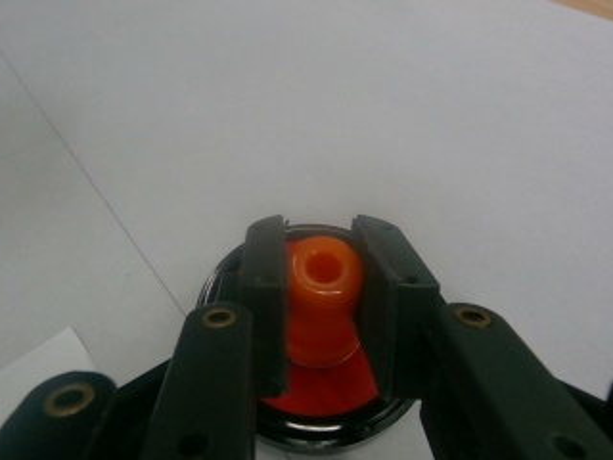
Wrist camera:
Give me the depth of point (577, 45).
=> about 0.241 meters
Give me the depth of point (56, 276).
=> about 0.138 meters
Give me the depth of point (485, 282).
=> about 0.139 meters
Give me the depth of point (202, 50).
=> about 0.232 meters
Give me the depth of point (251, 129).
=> about 0.189 meters
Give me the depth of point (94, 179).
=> about 0.168 meters
